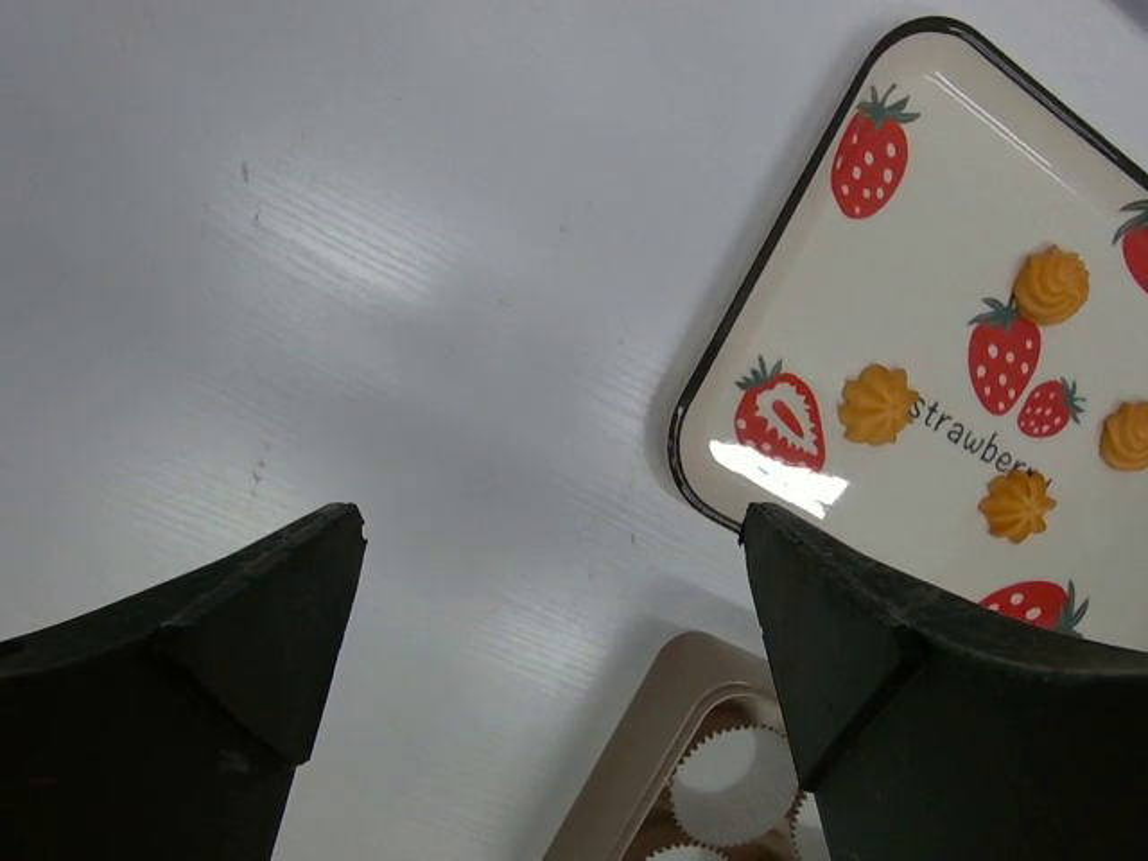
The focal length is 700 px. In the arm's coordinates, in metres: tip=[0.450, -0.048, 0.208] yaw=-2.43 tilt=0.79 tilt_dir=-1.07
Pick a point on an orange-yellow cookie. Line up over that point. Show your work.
Orange-yellow cookie: at (1017, 501)
Where the gripper would land: (483, 428)
Gap right in the picture ≈ 0.298 m
Gap up in the picture ≈ -0.048 m
Picture right, in the arm's axes = (cos(yaw), sin(yaw)) = (cos(-2.43), sin(-2.43)) = (-0.757, -0.653)
Picture up, in the arm's axes = (-sin(yaw), cos(yaw)) = (0.653, -0.757)
Move = gap right × picture right + gap up × picture up = 0.298 × (-0.757, -0.653) + (-0.048) × (0.653, -0.757) = (-0.257, -0.158) m
Goal = tip + move = (0.450, -0.048) + (-0.257, -0.158) = (0.193, -0.206) m
Distance to move = √((-0.257)² + (-0.158)²) = 0.302 m
Already lined up (within 0.02 m)? 0.302 ≥ 0.02, so no
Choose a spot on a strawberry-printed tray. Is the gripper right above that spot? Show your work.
Strawberry-printed tray: at (922, 372)
Where the gripper would land: (483, 428)
Gap right in the picture ≈ 0.231 m
Gap up in the picture ≈ 0.025 m
Picture right, in the arm's axes = (cos(yaw), sin(yaw)) = (cos(-2.43), sin(-2.43)) = (-0.757, -0.653)
Picture up, in the arm's axes = (-sin(yaw), cos(yaw)) = (0.653, -0.757)
Move = gap right × picture right + gap up × picture up = 0.231 × (-0.757, -0.653) + 0.025 × (0.653, -0.757) = (-0.159, -0.170) m
Goal = tip + move = (0.450, -0.048) + (-0.159, -0.170) = (0.291, -0.218) m
Distance to move = √((-0.159)² + (-0.170)²) = 0.233 m
Lined up (within 0.02 m)? 0.233 ≥ 0.02, so no
